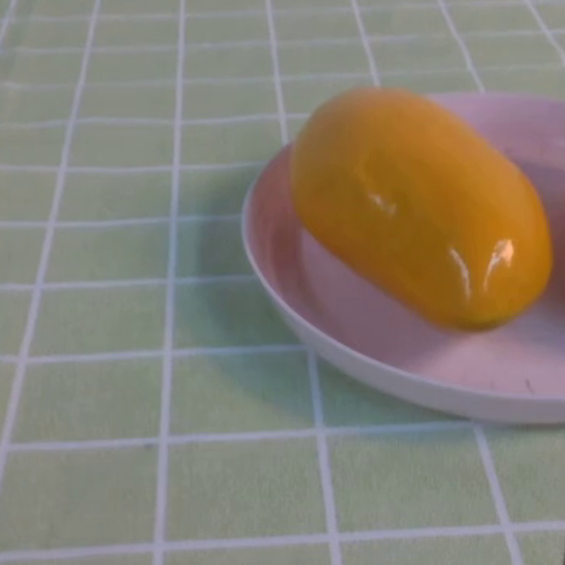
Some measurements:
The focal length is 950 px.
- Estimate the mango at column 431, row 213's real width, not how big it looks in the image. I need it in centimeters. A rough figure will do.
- approx. 6 cm
